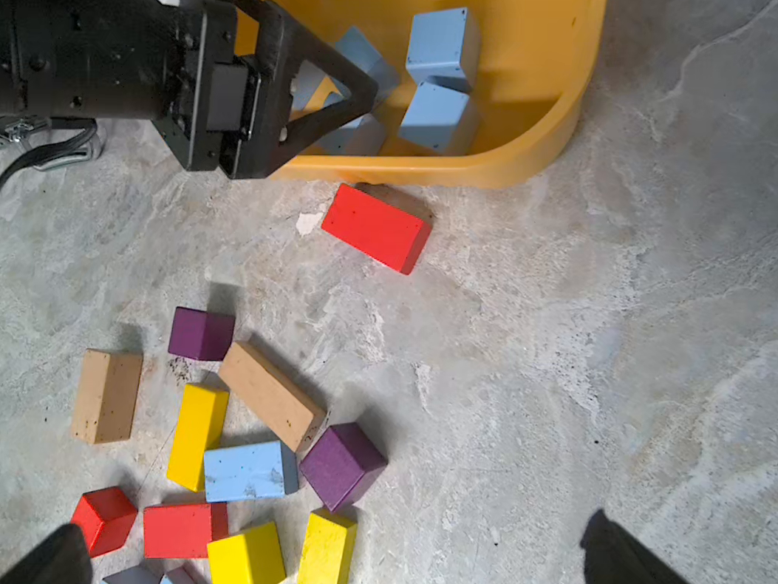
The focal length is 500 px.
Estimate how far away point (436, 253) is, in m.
0.279
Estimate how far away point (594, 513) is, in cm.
22.2
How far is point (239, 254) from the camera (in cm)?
34.8
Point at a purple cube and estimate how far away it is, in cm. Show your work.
Pixel: (343, 462)
Edge pixels: (312, 487), (370, 441)
Span in pixels = sqrt((370 - 312)**2 + (487 - 441)**2) = 74 px
True span ~ 3.7 cm
Distance from the camera = focal length * true span / span in pixels = 500 * 3.7 / 74 = 25.0 cm
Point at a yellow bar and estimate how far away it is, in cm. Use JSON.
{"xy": [323, 570], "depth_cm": 26.7}
